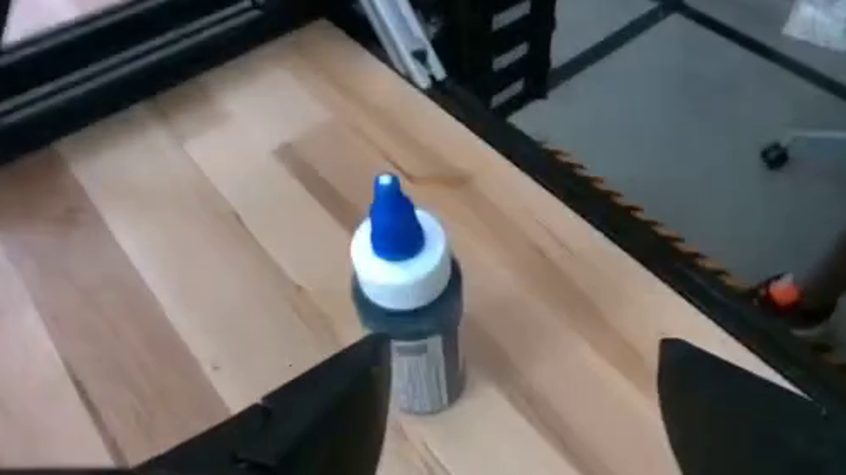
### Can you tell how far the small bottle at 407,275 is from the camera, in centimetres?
The small bottle at 407,275 sits about 15.1 centimetres away.

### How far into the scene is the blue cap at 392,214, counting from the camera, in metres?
I'd say 0.141 metres.

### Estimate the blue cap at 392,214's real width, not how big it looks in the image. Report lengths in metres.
roughly 0.012 metres

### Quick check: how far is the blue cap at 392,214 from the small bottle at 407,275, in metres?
Around 0.019 metres.

